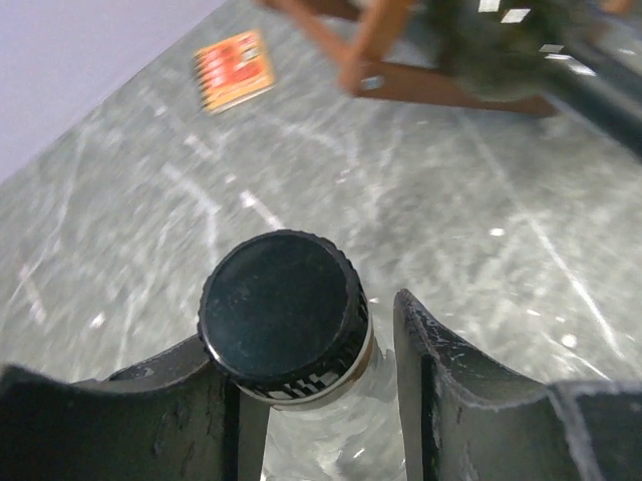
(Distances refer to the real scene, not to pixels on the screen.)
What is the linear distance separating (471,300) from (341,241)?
0.118 meters

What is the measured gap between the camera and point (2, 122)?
522 mm

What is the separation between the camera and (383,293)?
335 mm

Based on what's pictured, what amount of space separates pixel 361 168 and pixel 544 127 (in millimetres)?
160

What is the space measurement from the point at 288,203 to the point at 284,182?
0.025 metres

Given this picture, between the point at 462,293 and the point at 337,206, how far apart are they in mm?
133

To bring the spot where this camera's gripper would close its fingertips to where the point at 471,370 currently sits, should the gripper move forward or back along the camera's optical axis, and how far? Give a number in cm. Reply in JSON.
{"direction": "back", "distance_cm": 7.3}

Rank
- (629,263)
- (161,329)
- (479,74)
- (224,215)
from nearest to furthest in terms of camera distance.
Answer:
(479,74) → (629,263) → (161,329) → (224,215)

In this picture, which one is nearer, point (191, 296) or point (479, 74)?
point (479, 74)

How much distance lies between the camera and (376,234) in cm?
36.0

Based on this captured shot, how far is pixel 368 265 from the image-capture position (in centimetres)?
35.0

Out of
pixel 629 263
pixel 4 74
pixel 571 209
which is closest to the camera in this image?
pixel 629 263

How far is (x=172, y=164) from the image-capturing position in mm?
476

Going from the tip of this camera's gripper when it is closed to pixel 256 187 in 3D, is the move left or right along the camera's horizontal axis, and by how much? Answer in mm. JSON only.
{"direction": "left", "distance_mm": 68}

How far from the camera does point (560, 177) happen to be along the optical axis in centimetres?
32.8

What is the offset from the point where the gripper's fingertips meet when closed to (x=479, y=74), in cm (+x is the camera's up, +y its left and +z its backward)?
(10.2, -7.3, -6.2)

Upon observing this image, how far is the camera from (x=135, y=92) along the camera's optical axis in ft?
1.813

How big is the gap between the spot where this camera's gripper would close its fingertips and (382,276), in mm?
198

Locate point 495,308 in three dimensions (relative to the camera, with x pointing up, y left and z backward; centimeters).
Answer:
(-4.9, -12.6, -30.2)

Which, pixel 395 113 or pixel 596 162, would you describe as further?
pixel 395 113

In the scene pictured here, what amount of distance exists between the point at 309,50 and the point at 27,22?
29.7cm

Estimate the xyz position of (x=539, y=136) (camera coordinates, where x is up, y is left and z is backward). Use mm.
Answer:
(87, -184, -349)

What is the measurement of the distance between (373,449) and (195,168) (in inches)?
12.69

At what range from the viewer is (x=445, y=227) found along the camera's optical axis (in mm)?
342

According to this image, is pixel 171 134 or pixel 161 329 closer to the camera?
pixel 161 329

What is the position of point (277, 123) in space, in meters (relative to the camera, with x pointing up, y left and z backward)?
(0.120, 0.044, -0.452)

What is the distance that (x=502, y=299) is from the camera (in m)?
0.303
